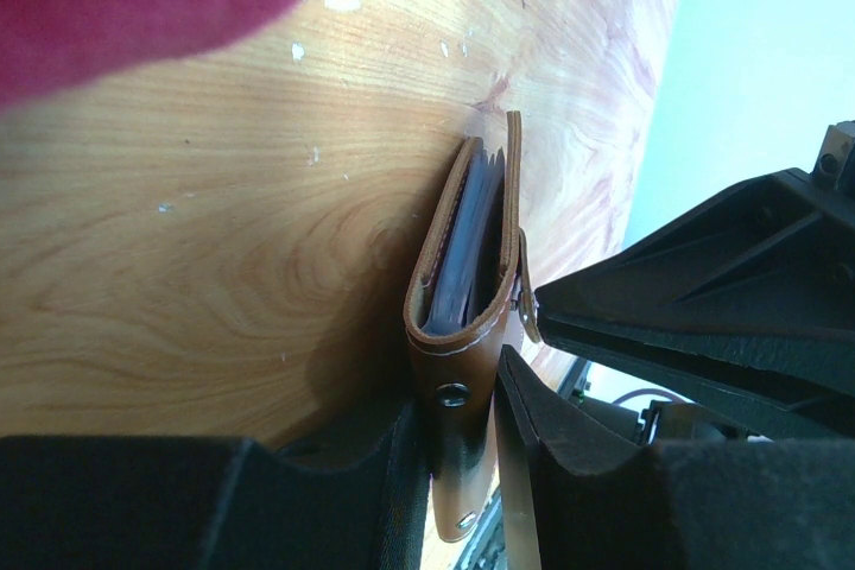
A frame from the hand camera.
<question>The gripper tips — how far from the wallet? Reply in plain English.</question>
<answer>4.6 cm away.</answer>
